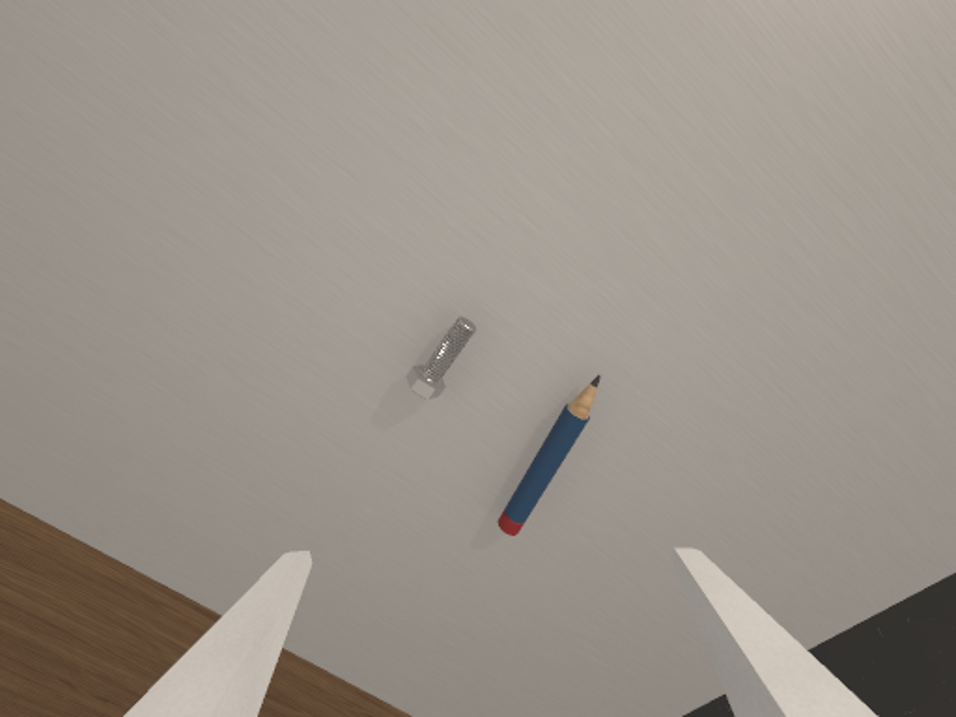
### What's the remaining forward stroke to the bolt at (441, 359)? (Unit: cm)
About 11.9cm.

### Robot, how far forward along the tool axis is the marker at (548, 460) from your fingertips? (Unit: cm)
About 11.6cm.

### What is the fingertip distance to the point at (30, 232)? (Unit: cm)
About 28.9cm.

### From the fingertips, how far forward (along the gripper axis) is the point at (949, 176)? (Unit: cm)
About 12.1cm.

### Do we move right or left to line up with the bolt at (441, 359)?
Left.

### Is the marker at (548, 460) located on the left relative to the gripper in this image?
No.

